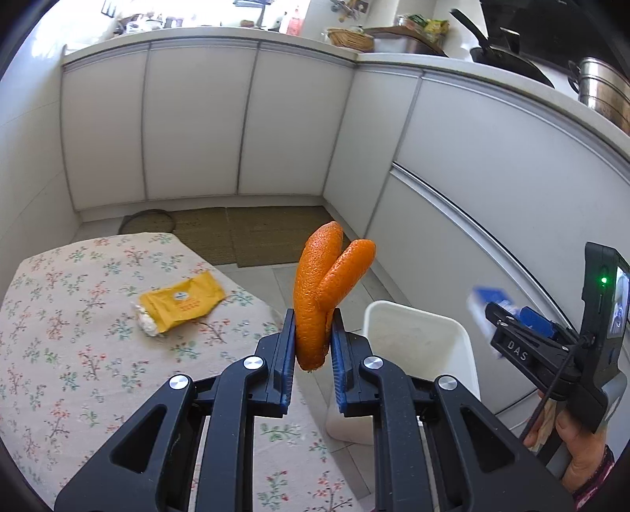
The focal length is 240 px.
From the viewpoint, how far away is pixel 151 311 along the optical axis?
0.886 feet

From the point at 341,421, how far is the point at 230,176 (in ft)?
3.03

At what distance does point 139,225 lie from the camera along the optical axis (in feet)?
2.65

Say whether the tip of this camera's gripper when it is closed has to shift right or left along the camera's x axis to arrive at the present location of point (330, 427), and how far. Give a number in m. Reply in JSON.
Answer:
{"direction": "right", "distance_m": 0.034}

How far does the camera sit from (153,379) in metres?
0.23

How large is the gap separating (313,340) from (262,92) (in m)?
0.92

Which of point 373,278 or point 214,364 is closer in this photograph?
point 214,364

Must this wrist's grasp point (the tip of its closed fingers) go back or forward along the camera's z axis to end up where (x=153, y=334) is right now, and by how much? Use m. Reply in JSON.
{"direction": "forward", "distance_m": 0.131}

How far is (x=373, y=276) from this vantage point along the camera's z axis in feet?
2.95

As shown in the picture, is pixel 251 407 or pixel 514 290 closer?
pixel 251 407

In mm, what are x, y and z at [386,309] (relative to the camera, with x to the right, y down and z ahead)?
(130, 95, 421)

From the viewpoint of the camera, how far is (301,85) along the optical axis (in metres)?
0.76

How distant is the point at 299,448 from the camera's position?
0.688ft

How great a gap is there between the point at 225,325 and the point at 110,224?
3.022 feet

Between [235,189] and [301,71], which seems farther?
[235,189]

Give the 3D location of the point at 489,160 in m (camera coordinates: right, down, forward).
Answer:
(0.387, -0.215, 0.403)

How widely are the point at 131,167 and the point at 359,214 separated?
36.26 inches

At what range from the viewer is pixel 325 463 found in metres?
0.20

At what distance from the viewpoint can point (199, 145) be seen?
0.78m

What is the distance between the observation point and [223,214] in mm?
994

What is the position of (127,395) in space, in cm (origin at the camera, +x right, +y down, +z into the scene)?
(-23.0, 17.0, 19.4)

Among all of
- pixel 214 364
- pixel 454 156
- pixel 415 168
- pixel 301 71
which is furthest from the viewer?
pixel 301 71

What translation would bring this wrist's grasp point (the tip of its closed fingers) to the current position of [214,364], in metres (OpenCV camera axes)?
(-0.128, 0.102, 0.139)

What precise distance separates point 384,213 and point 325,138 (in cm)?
45.3

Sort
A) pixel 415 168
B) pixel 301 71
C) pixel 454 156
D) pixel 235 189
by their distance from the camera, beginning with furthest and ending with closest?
pixel 235 189 > pixel 301 71 > pixel 415 168 > pixel 454 156

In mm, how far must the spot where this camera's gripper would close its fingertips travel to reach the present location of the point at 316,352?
35

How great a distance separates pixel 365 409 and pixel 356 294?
76.0 centimetres
